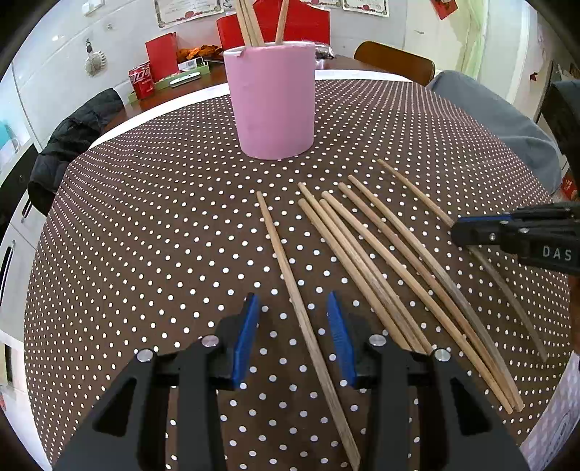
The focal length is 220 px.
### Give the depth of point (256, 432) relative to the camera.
Somewhere near 85 millimeters.

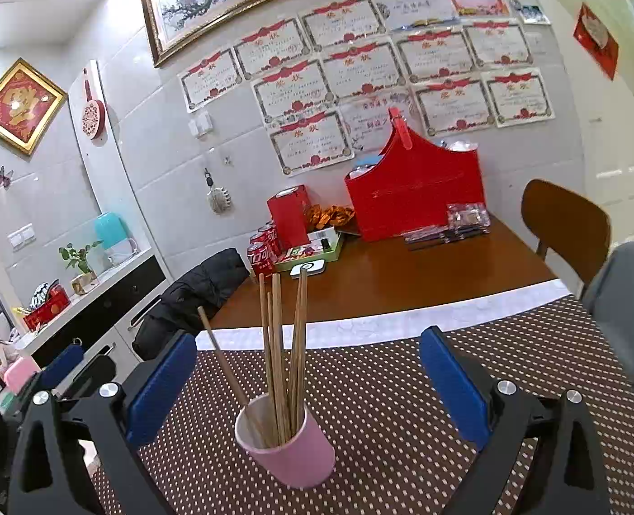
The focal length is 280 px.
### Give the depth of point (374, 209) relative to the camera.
Somewhere near 800 millimeters.

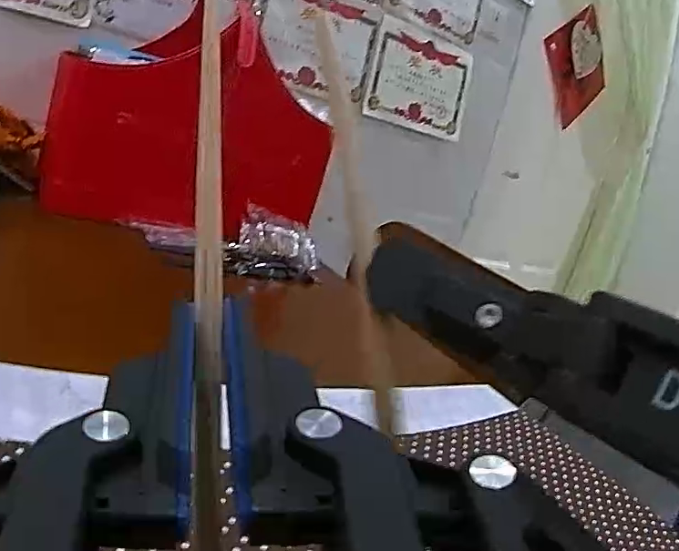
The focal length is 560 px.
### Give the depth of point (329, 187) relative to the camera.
Somewhere near 1095 millimeters.

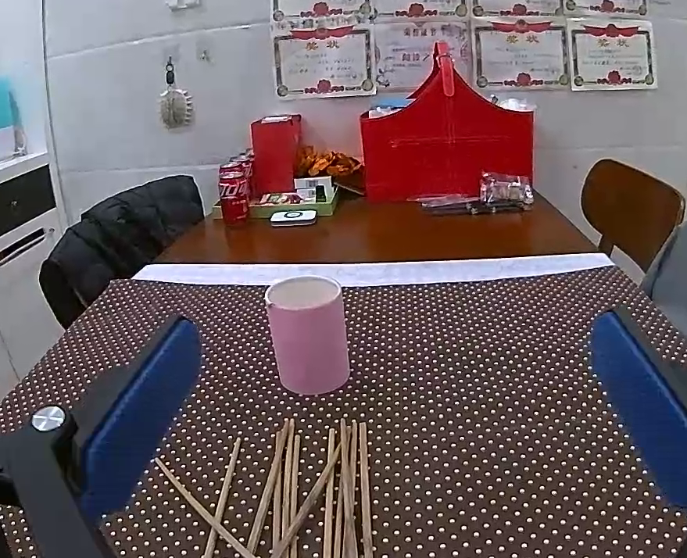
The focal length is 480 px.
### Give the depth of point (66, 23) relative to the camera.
Somewhere near 1198 millimeters.

